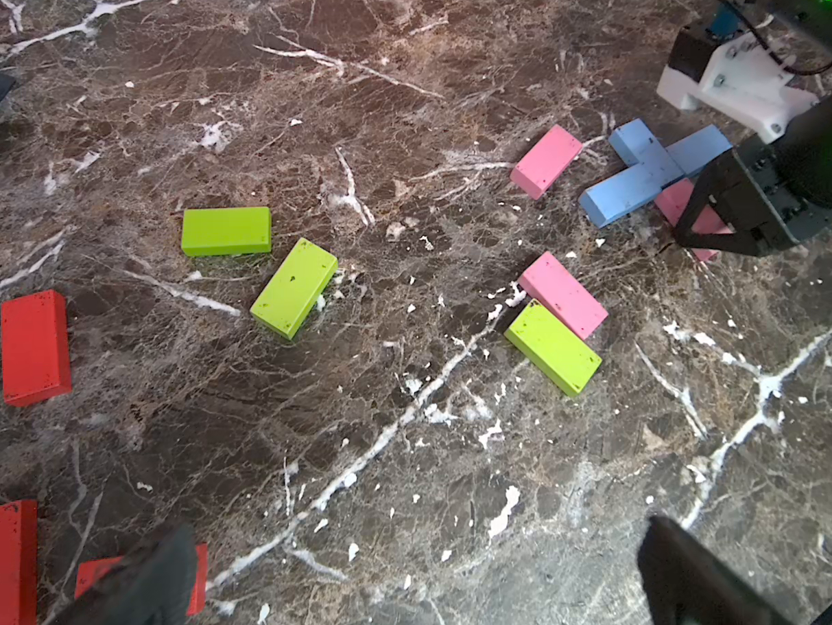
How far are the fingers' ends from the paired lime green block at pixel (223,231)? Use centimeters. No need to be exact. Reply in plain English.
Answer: About 27 centimetres straight-line.
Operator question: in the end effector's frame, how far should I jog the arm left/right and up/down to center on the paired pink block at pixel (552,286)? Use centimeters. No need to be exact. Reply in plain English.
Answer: In the gripper frame, pointing the fingers straight at the paired pink block at pixel (552,286) calls for a shift of 10 centimetres right and 6 centimetres down.
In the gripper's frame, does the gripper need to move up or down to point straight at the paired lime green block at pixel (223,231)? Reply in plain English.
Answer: For pointing at the paired lime green block at pixel (223,231), the required vertical shift in the gripper's frame is down.
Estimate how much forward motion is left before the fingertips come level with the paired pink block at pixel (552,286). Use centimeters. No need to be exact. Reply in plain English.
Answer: 23 centimetres along the approach axis.
